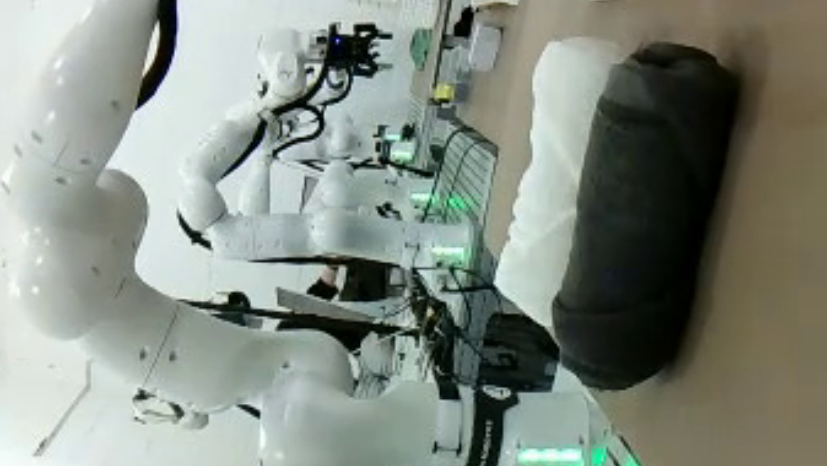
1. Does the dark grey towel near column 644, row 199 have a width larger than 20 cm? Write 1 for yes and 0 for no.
0
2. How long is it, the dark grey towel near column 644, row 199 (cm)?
That's around 21.6 cm.
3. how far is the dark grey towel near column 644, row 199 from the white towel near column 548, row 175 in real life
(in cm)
It's about 17.1 cm.
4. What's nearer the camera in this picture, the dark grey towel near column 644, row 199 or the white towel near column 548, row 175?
It looks like the dark grey towel is nearer.
